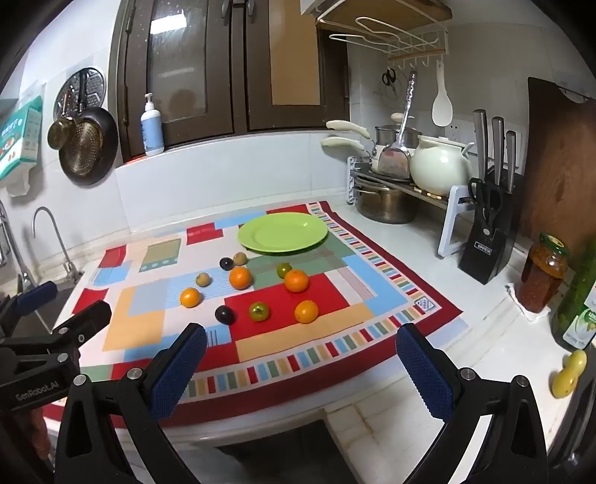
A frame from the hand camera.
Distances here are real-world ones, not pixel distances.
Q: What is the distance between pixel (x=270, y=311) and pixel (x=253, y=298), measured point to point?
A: 1.8 in
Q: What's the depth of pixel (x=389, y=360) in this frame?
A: 10.2 in
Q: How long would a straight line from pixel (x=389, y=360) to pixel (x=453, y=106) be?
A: 26.7 in
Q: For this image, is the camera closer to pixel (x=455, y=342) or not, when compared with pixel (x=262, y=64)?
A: Yes
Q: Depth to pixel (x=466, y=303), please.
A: 13.0 in
